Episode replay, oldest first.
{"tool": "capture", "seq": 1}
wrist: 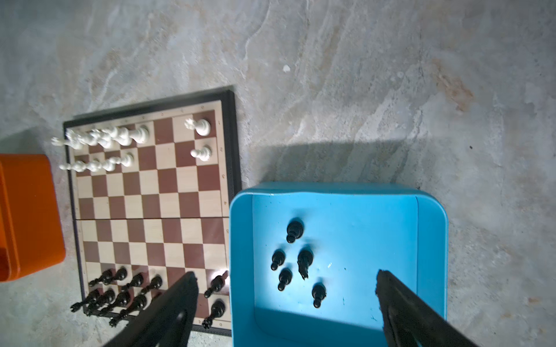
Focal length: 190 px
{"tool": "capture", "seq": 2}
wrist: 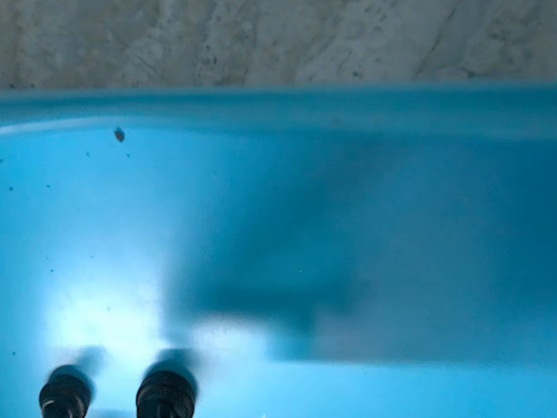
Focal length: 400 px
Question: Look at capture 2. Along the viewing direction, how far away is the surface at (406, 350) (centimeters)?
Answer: Roughly 11.5 centimeters.

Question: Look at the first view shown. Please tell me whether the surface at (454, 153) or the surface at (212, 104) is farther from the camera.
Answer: The surface at (212, 104).

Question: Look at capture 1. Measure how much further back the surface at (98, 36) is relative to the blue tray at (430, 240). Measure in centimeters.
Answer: Roughly 12.6 centimeters.

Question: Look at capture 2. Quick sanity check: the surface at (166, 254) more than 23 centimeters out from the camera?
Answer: No.

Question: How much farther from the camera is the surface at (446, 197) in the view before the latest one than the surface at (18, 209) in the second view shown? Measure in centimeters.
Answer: 9.7 centimeters.

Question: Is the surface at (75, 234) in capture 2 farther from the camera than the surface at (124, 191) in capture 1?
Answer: No.

